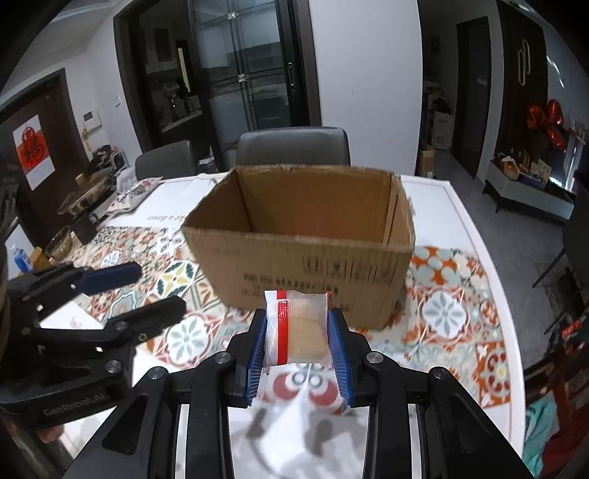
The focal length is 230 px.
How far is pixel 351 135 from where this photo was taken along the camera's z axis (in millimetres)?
1194

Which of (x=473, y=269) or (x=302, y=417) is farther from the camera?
(x=473, y=269)

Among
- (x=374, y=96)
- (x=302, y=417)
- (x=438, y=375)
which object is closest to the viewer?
(x=438, y=375)

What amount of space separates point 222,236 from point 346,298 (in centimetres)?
13.7

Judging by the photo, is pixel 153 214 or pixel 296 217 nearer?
pixel 296 217

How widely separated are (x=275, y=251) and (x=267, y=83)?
1.433 metres

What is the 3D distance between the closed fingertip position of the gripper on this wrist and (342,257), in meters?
0.075

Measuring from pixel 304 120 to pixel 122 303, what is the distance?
1.364 m

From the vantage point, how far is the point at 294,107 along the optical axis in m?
1.208

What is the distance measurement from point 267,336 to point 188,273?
342 millimetres

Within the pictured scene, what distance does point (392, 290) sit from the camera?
20.1cm

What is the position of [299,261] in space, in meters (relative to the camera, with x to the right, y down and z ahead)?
(0.002, 0.006, 0.202)

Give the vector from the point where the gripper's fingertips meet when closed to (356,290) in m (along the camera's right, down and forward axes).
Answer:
(0.055, -0.002, 0.083)

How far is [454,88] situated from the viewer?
1.946 m

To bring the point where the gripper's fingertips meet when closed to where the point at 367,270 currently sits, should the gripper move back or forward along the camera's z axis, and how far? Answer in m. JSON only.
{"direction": "forward", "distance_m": 0.060}

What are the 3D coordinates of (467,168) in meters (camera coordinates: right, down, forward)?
(2.161, -1.086, 2.149)

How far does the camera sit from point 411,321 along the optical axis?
0.893 ft

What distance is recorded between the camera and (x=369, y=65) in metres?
0.855

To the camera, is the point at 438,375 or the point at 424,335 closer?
the point at 438,375

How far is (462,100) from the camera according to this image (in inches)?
75.14

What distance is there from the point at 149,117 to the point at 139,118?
116 millimetres

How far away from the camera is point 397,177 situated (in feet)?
0.832

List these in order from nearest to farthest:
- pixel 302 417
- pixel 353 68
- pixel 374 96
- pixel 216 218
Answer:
pixel 302 417 → pixel 216 218 → pixel 353 68 → pixel 374 96

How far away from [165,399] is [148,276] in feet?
1.404

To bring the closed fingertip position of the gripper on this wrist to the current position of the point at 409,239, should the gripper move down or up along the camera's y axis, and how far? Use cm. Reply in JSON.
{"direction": "up", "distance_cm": 4.9}

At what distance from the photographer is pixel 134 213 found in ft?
1.982

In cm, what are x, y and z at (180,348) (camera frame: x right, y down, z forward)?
(-17.0, 13.7, 27.6)
